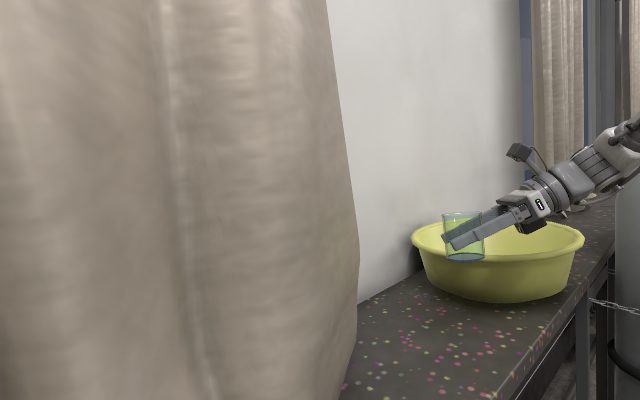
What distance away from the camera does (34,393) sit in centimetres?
25.8

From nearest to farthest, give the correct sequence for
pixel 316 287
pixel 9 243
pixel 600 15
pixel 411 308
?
pixel 9 243
pixel 316 287
pixel 411 308
pixel 600 15

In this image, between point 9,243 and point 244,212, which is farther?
point 244,212

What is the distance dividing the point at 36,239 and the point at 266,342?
0.239 metres

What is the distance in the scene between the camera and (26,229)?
23.8cm

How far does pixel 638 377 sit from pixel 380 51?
3.051ft

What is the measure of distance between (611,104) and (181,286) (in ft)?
11.485

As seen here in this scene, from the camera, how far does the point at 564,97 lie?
1.317 meters

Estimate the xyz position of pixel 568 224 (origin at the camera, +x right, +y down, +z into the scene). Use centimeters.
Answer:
(88.1, 8.7, 123.8)

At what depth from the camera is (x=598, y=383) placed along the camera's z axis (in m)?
1.013

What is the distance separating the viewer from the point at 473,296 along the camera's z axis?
2.326ft

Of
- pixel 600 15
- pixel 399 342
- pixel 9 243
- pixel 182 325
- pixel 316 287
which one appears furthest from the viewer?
pixel 600 15

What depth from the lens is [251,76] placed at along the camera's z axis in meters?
0.372

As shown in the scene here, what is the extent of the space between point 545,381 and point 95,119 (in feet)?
6.970

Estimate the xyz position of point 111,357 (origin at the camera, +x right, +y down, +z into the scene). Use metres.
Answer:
(-0.165, 0.125, 0.277)

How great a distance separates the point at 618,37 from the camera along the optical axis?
2.760 metres

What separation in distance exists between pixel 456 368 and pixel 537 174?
12.85 inches

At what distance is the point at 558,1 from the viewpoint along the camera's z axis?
1.231 m

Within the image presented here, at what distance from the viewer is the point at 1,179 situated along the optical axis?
232 mm

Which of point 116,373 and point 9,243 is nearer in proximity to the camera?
point 9,243

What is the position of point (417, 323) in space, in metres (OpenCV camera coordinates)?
(0.189, 0.239, 0.676)

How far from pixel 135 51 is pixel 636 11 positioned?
3376 mm

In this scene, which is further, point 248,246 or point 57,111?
point 248,246
